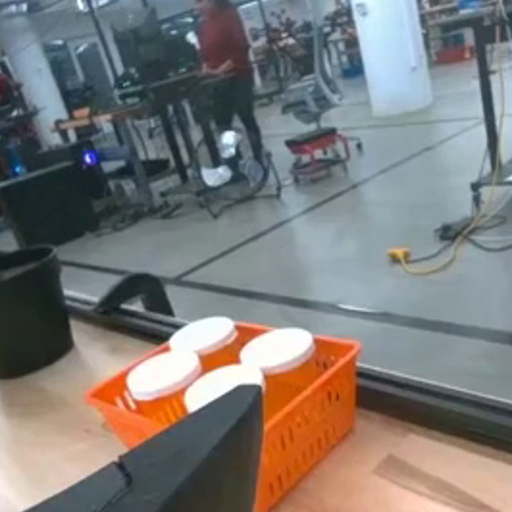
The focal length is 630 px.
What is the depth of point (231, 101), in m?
4.646
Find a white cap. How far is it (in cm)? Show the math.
Pixel: (166, 372)
Edge pixels: (127, 387), (200, 362)
Apparent span = √((200 − 127)² + (387 − 362)²) = 77 px
True span ≈ 4.7 cm
Distance = focal length × true span / apparent span = 630 × 4.7 / 77 = 38.5 cm
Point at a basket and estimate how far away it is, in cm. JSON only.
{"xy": [308, 428], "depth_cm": 35.4}
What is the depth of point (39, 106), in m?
4.823
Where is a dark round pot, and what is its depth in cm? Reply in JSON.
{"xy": [8, 316], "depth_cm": 57.3}
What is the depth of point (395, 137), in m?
5.033
